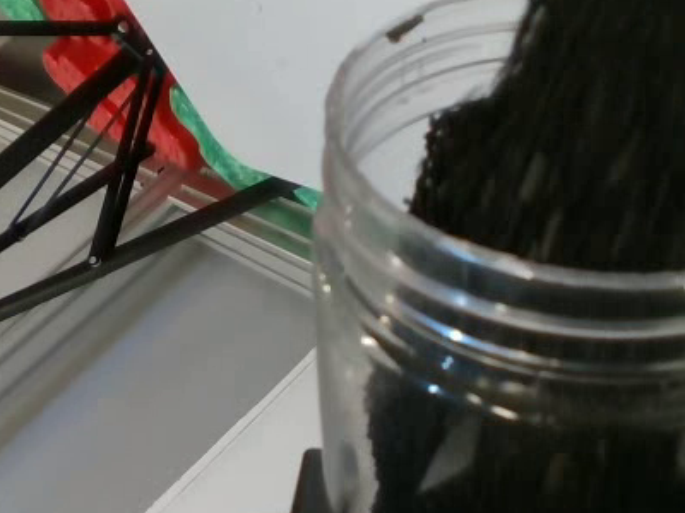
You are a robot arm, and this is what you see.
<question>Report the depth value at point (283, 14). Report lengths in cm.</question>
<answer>54.3 centimetres</answer>
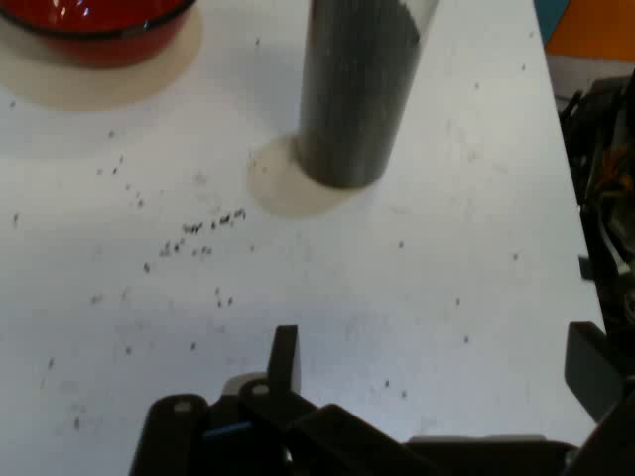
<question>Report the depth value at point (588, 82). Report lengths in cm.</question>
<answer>129.0 centimetres</answer>
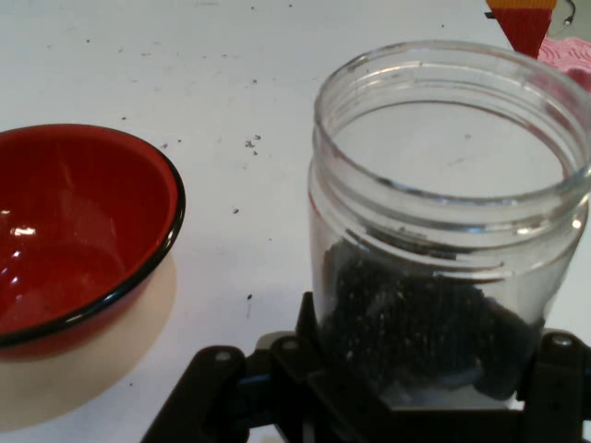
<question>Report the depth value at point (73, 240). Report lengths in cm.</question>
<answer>33.9 centimetres</answer>
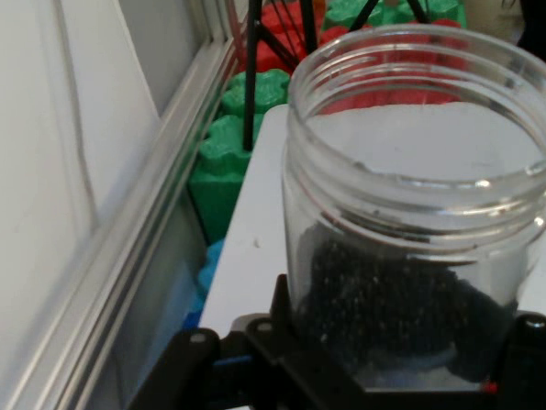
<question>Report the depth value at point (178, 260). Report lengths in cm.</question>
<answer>102.4 centimetres</answer>
